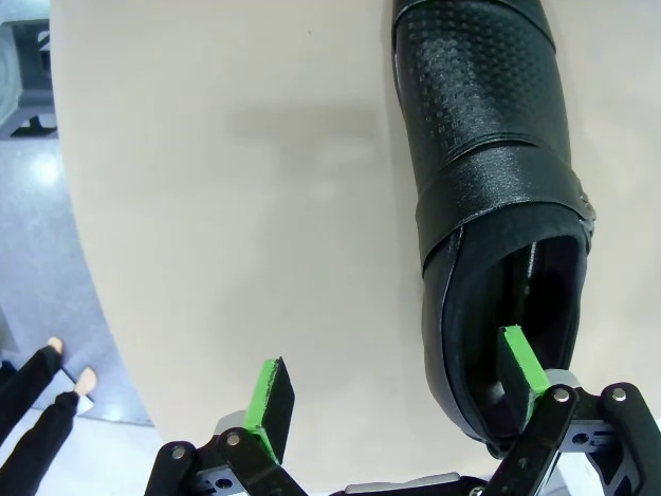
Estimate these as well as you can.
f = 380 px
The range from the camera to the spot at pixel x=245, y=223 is 22 centimetres.
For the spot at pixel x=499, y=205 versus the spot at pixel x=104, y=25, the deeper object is the spot at pixel x=104, y=25.
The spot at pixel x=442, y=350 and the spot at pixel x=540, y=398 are 6 centimetres apart.
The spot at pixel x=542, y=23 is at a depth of 14 centimetres.
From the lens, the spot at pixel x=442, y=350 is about 15 centimetres away.
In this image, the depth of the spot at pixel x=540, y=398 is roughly 9 centimetres.
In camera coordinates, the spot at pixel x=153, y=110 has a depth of 19 centimetres.
